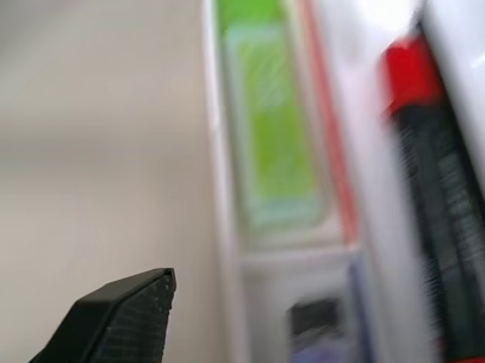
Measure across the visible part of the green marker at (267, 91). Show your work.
Actual size ≈ 2.5 cm
Opposite edges: (229, 98), (296, 87)
Size in pixels = √((296 - 229)² + (98 - 87)²) = 68 px
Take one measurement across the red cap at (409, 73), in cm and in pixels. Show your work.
Actual size ≈ 1.7 cm
Opposite edges: (387, 79), (432, 68)
Size in pixels = √((432 - 387)² + (79 - 68)²) = 46 px
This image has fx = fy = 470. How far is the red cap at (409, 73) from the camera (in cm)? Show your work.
Distance = focal length × actual size / size in pixels = 470 × 1.7 / 46 = 17.4 cm
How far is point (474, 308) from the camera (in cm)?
13.4
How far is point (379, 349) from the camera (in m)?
0.14
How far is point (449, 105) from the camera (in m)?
0.17
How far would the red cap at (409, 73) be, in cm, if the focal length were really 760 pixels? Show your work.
Distance = focal length × actual size / size in pixels = 760 × 1.7 / 46 = 28.1 cm
